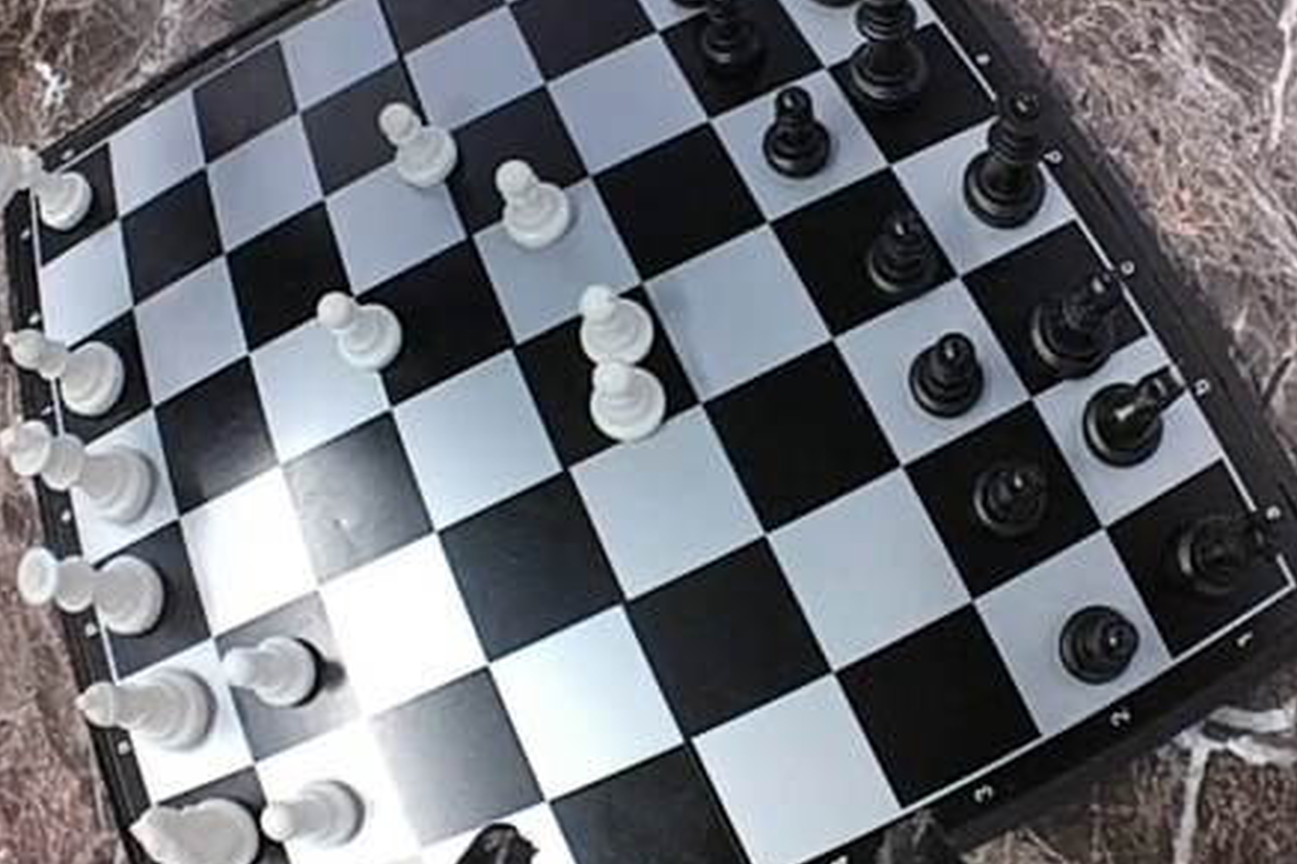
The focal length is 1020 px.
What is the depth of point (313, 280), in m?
0.242
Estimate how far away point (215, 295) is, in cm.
24.5
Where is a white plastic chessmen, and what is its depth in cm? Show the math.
Location: (627, 396)
Edge pixels: (627, 366), (627, 440)
Size in pixels = 440 − 366 = 74 px
True size ≈ 1.6 cm
Distance from the camera = focal length × true size ÷ size in pixels = 1020 × 1.6 ÷ 74 = 22.1 cm
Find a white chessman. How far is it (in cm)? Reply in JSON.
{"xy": [87, 369], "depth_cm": 23.2}
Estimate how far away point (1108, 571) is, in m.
0.196
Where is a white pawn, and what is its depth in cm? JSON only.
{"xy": [535, 218], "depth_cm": 22.9}
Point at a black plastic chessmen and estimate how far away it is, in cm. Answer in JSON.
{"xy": [1004, 182], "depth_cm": 21.3}
